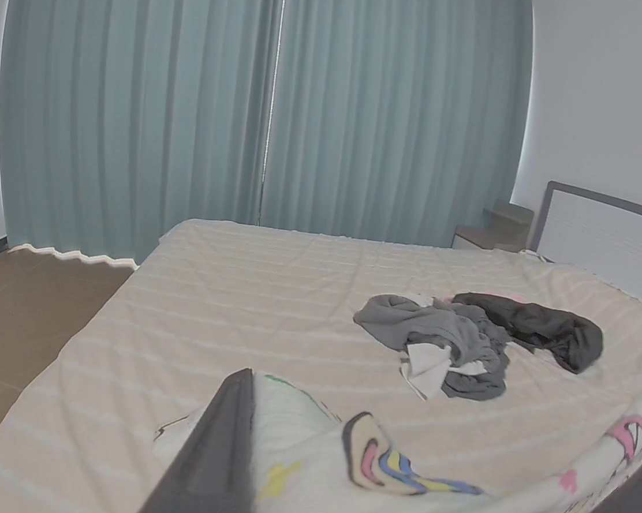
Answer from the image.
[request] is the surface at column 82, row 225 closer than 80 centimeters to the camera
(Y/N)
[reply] N
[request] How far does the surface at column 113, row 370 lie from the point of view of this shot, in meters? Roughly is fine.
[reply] The camera is 0.43 meters from the surface at column 113, row 370.
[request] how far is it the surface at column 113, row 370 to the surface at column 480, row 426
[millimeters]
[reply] Estimated: 652 millimeters.
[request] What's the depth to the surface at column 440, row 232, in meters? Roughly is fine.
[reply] Roughly 1.87 meters.
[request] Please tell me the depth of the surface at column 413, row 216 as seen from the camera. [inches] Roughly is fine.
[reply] I'd say 70 inches.
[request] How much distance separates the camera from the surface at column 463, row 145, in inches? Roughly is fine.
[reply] 65 inches, roughly.
